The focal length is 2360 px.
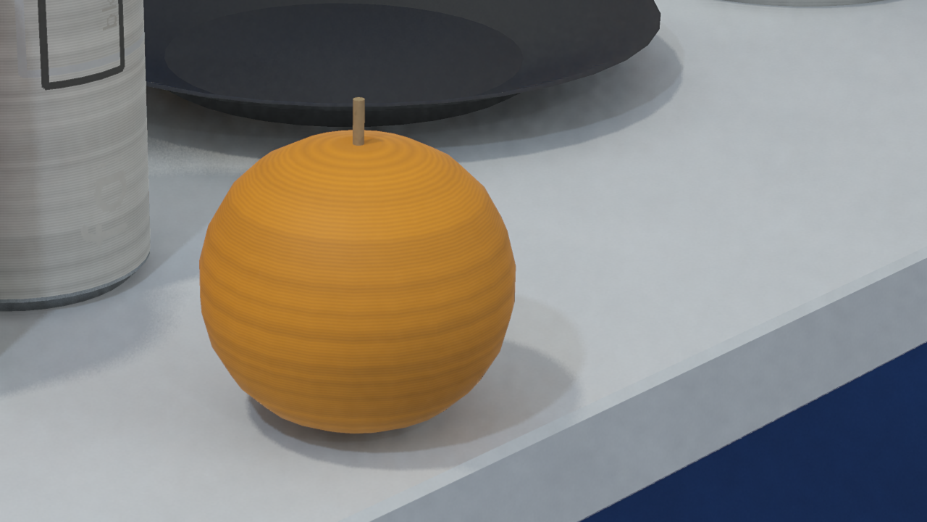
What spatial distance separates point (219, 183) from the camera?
2.201ft

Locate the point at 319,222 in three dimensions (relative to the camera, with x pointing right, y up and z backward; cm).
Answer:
(-3.0, 0.8, -49.3)

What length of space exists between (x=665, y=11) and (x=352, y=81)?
147mm

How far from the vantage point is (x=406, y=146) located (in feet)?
1.689

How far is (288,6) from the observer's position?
2.698 feet

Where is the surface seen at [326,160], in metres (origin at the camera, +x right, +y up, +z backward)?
(-0.029, 0.021, -0.505)

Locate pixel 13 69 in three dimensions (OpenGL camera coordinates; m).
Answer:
(-0.106, 0.045, -0.557)

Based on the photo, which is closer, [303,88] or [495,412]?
[495,412]

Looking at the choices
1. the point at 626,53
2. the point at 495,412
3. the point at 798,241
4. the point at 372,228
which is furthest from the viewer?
the point at 626,53

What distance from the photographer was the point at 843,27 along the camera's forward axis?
828 mm

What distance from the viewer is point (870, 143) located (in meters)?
0.715

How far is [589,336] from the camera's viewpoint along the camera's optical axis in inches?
22.77

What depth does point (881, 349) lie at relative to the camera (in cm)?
63.2

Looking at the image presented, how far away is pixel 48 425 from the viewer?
52.7 centimetres

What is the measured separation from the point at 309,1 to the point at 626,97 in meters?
0.136

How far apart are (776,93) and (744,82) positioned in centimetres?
1.4

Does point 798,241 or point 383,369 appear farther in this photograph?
point 798,241

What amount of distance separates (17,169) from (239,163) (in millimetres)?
127

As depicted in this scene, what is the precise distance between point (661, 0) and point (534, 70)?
11.8 centimetres

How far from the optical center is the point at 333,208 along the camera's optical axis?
49.4 cm

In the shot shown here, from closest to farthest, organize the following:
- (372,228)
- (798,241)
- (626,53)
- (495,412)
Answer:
1. (372,228)
2. (495,412)
3. (798,241)
4. (626,53)

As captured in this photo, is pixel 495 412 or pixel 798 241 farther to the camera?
pixel 798 241

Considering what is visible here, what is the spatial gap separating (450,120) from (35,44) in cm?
19.6
